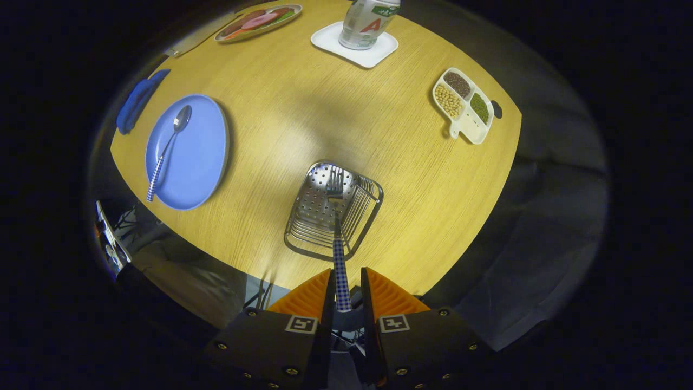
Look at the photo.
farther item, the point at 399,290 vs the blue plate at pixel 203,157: The blue plate at pixel 203,157
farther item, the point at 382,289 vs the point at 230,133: The point at 230,133
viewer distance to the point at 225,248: 25 centimetres
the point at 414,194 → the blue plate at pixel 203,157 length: 35 centimetres
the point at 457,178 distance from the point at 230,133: 39 centimetres
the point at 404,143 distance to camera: 25 centimetres
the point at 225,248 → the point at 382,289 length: 28 centimetres
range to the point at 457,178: 29 centimetres
